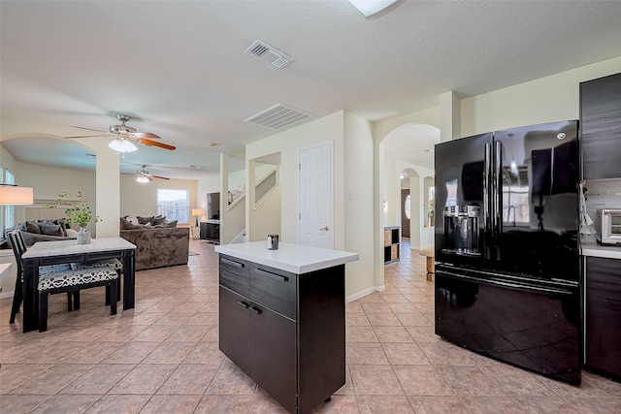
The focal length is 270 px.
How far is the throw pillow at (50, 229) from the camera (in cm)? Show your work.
Opposite edges: (39, 228), (60, 229)
True span ~ 38.3 cm
Span in pixels = sqrt((60 - 39)**2 + (229 - 228)**2) = 21 px
Depth = focal length * true span / span in pixels = 270 * 38.3 / 21 = 492.4 cm
